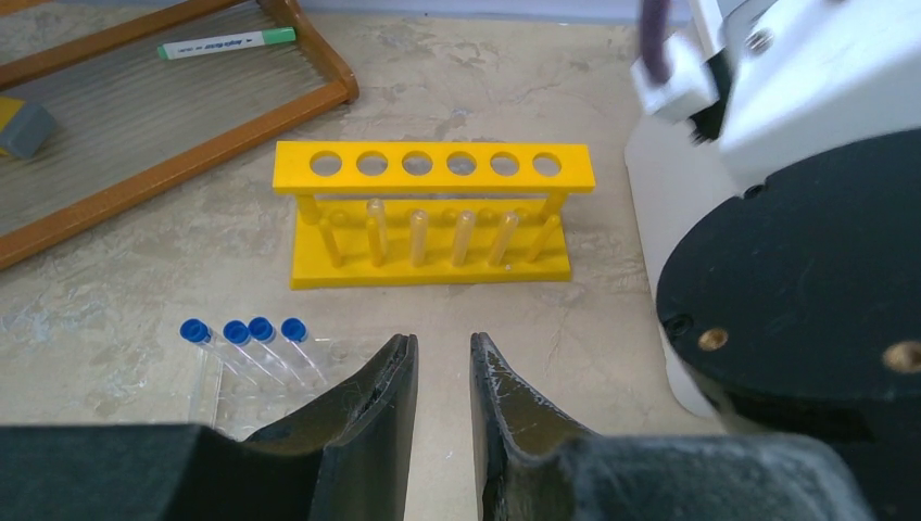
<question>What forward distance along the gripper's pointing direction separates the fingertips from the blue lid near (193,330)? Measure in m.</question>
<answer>Approximately 0.073 m.</answer>
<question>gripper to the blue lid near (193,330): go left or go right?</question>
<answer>Left.</answer>
